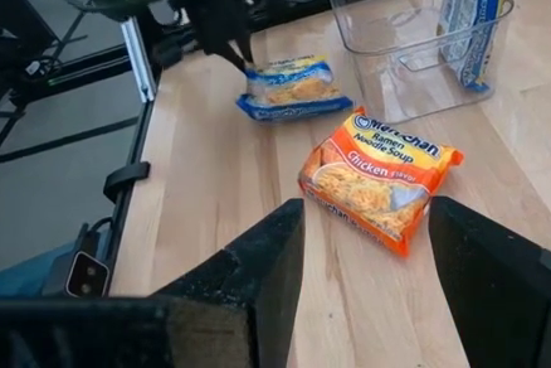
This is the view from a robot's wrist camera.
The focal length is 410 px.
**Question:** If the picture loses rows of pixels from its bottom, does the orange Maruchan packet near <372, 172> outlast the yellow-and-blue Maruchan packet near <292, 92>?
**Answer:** no

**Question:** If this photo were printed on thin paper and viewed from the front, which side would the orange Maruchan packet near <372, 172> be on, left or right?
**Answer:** right

